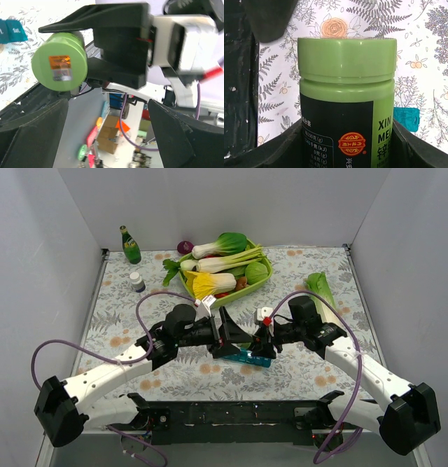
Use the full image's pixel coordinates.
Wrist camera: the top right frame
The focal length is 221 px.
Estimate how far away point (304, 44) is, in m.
0.095
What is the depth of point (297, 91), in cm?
30.9
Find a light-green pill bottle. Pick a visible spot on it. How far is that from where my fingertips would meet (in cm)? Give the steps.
Where the fingertips would meet: at (348, 122), depth ≈ 14.9 cm
Light-green pill bottle: at (347, 125), depth ≈ 9.7 cm
Ahead = object depth − fingertip depth = 9.7 − 14.9 = -5.2 cm
Right of the fingertips ≈ 0.0 cm
Down from the fingertips ≈ -0.5 cm
Total distance = √(ahead² + right² + down²) = √((-5.2)² + 0.0² + (-0.5)²) = 5.2 cm
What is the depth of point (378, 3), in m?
0.338
